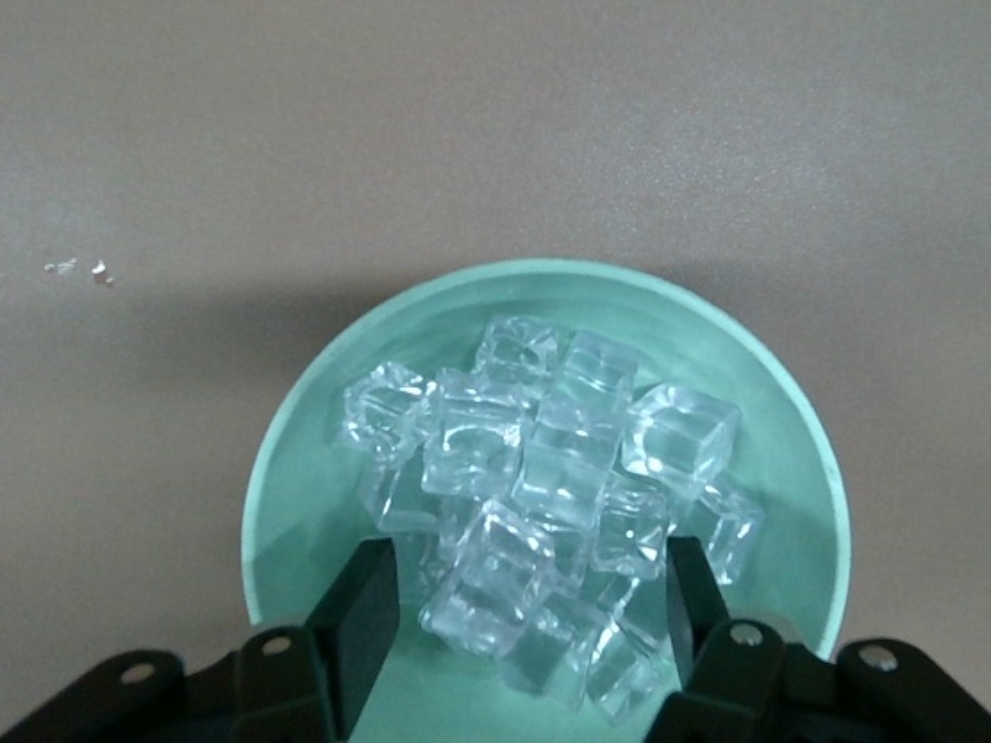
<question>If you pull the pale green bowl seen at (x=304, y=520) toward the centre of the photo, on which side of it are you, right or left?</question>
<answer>Right.</answer>
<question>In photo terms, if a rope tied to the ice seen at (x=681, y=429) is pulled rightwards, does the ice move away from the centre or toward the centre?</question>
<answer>Away from the centre.</answer>
